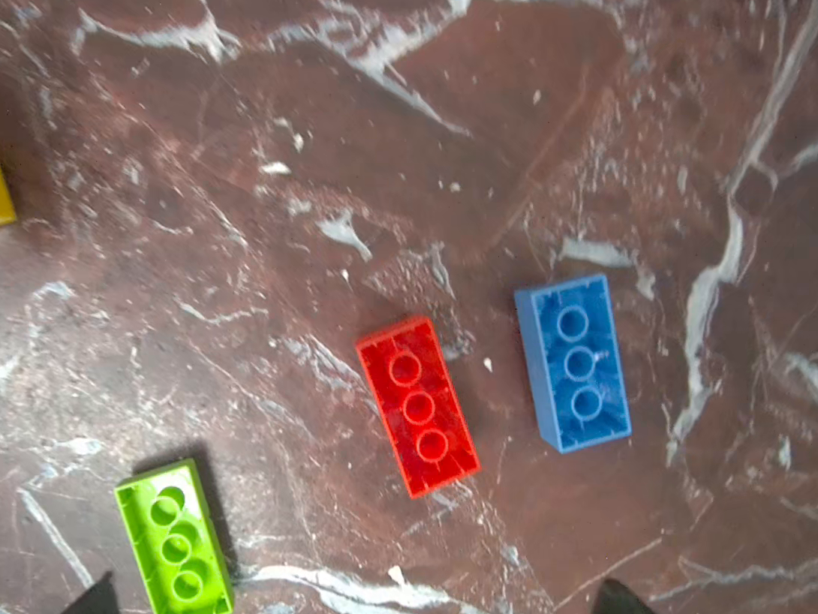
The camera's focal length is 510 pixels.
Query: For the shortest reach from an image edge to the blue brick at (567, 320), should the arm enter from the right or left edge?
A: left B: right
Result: B
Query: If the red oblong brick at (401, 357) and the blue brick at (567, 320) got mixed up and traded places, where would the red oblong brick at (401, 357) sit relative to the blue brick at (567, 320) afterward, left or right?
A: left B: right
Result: B
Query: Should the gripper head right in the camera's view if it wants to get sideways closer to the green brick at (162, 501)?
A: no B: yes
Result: A
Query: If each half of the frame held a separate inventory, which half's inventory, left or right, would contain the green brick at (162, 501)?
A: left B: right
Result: A
